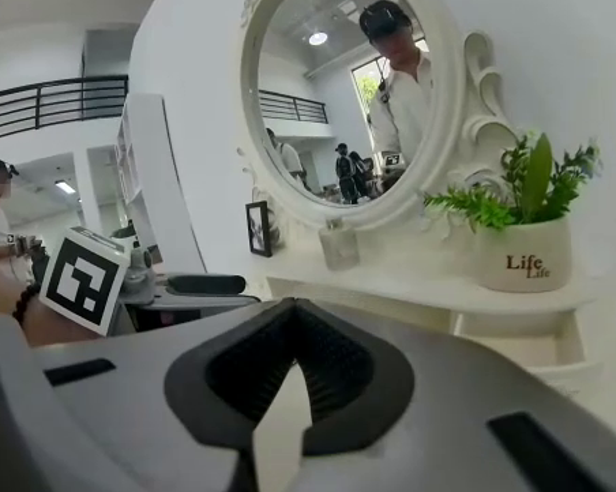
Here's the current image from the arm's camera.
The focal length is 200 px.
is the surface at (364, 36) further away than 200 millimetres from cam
Yes.
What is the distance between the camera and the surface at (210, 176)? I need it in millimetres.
798
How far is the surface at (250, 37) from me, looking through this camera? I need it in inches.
14.1
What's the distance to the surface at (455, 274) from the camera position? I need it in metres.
0.263
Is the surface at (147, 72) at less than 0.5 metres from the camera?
No.
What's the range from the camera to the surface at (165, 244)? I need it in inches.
45.4
